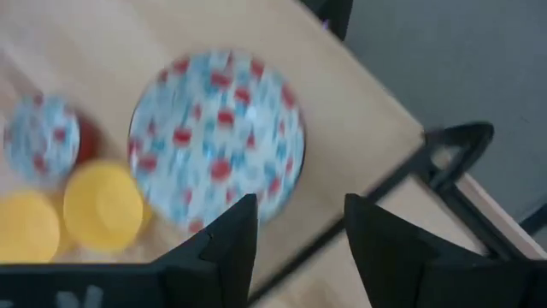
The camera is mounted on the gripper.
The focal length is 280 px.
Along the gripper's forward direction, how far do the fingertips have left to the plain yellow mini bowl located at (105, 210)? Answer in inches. 10.3 in forward.
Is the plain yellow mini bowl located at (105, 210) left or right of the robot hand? Pretty sure it's left.
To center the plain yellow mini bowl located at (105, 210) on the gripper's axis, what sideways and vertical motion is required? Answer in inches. You'd move 10.4 in left and 6.5 in down.
